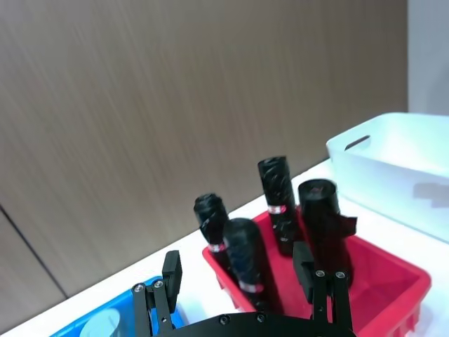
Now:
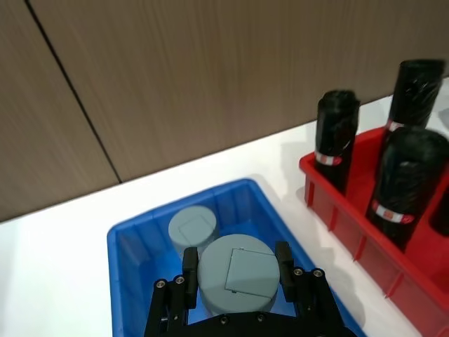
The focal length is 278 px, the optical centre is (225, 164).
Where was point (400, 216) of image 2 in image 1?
[253, 286]
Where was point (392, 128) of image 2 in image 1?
[270, 210]
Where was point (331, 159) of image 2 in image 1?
[217, 246]
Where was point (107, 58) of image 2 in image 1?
[43, 197]
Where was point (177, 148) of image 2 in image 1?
[117, 256]
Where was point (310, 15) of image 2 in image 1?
[205, 132]
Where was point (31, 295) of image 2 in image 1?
out of view
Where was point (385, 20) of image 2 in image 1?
[270, 122]
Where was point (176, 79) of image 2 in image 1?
[104, 200]
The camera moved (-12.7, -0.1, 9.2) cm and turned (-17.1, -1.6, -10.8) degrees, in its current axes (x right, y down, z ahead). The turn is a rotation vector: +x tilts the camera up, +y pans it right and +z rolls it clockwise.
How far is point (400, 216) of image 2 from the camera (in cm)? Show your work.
Same point in image 1: (253, 286)
Lens distortion: small
With the camera's turn undone = (253, 286) rotated by (17.1, 1.6, 10.8) degrees = (244, 200)
Disparity in x = 244 - 400 = -156 px
Pixels from centre = 244 - 225 = 19 px
Depth = (focal length × move right - pixels from centre × move ahead) / disparity = (278 × (-12.7) - 19 × 9.2) / (-156) = (-3530.6 - 174.8) / (-156) = -3705.4 / (-156) = 23.8 cm
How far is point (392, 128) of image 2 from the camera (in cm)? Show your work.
Same point in image 1: (270, 210)
Lens distortion: small
With the camera's turn undone = (270, 210) rotated by (17.1, 1.6, 10.8) degrees = (276, 135)
Disparity in x = 276 - 392 = -116 px
Pixels from centre = 276 - 225 = 51 px
Depth = (focal length × move right - pixels from centre × move ahead) / disparity = (278 × (-12.7) - 51 × 9.2) / (-116) = (-3530.6 - 469.2) / (-116) = -3999.8 / (-116) = 34.5 cm
